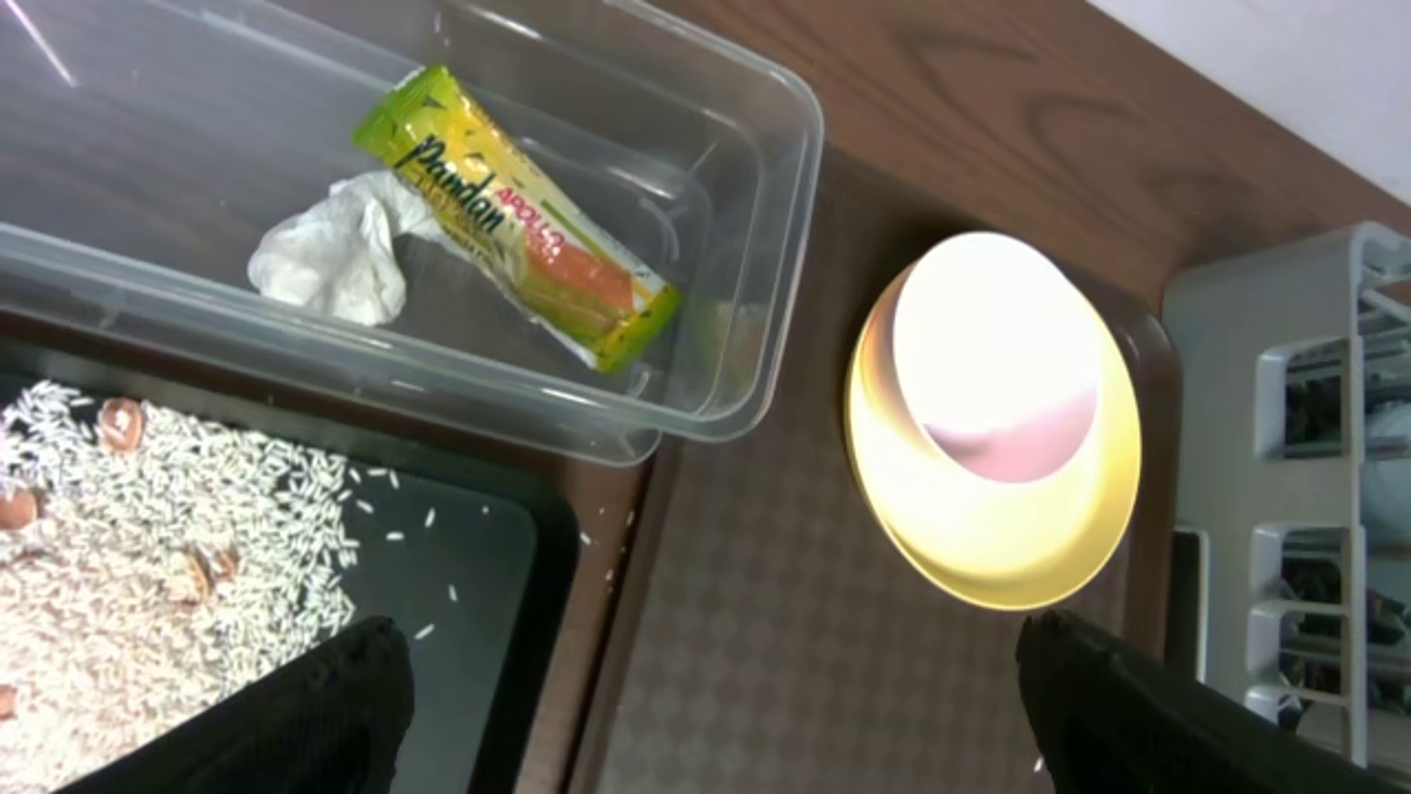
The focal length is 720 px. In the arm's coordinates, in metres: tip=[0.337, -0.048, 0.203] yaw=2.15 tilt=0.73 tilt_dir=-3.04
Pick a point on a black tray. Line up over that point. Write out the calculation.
Black tray: at (497, 550)
Spot straight below the gripper: (510, 567)
Error right in the picture ~ -0.005 m
Error up in the picture ~ 0.007 m
Picture right, in the arm's axes = (cos(yaw), sin(yaw)) = (cos(2.15), sin(2.15)) = (-0.547, 0.837)
Picture up, in the arm's axes = (-sin(yaw), cos(yaw)) = (-0.837, -0.547)
Move = error right * picture right + error up * picture up = -0.005 * (-0.547, 0.837) + 0.007 * (-0.837, -0.547) = (-0.003, -0.008) m
Goal = tip + move = (0.337, -0.048) + (-0.003, -0.008) = (0.334, -0.056) m
Length of the move = sqrt((-0.003)**2 + (-0.008)**2) = 0.009 m
Lined up before the move (within 0.02 m)? 0.009 < 0.02, so yes
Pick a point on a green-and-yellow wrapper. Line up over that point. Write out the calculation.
Green-and-yellow wrapper: at (565, 272)
Spot straight below the gripper: (510, 567)
Error right in the picture ~ 0.014 m
Error up in the picture ~ 0.120 m
Picture right, in the arm's axes = (cos(yaw), sin(yaw)) = (cos(2.15), sin(2.15)) = (-0.547, 0.837)
Picture up, in the arm's axes = (-sin(yaw), cos(yaw)) = (-0.837, -0.547)
Move = error right * picture right + error up * picture up = 0.014 * (-0.547, 0.837) + 0.120 * (-0.837, -0.547) = (-0.108, -0.054) m
Goal = tip + move = (0.337, -0.048) + (-0.108, -0.054) = (0.229, -0.102) m
Length of the move = sqrt((-0.108)**2 + (-0.054)**2) = 0.121 m
Lined up before the move (within 0.02 m)? 0.121 >= 0.02, so no
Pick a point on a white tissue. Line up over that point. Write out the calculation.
White tissue: at (325, 267)
Spot straight below the gripper: (510, 567)
Error right in the picture ~ -0.073 m
Error up in the picture ~ 0.104 m
Picture right, in the arm's axes = (cos(yaw), sin(yaw)) = (cos(2.15), sin(2.15)) = (-0.547, 0.837)
Picture up, in the arm's axes = (-sin(yaw), cos(yaw)) = (-0.837, -0.547)
Move = error right * picture right + error up * picture up = -0.073 * (-0.547, 0.837) + 0.104 * (-0.837, -0.547) = (-0.047, -0.118) m
Goal = tip + move = (0.337, -0.048) + (-0.047, -0.118) = (0.290, -0.166) m
Length of the move = sqrt((-0.047)**2 + (-0.118)**2) = 0.127 m
Lined up before the move (within 0.02 m)? 0.127 >= 0.02, so no
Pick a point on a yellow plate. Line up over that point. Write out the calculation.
Yellow plate: at (1010, 541)
Spot straight below the gripper: (510, 567)
Error right in the picture ~ 0.251 m
Error up in the picture ~ 0.010 m
Picture right, in the arm's axes = (cos(yaw), sin(yaw)) = (cos(2.15), sin(2.15)) = (-0.547, 0.837)
Picture up, in the arm's axes = (-sin(yaw), cos(yaw)) = (-0.837, -0.547)
Move = error right * picture right + error up * picture up = 0.251 * (-0.547, 0.837) + 0.010 * (-0.837, -0.547) = (-0.146, 0.205) m
Goal = tip + move = (0.337, -0.048) + (-0.146, 0.205) = (0.191, 0.157) m
Length of the move = sqrt((-0.146)**2 + 0.205**2) = 0.252 m
Lined up before the move (within 0.02 m)? 0.252 >= 0.02, so no
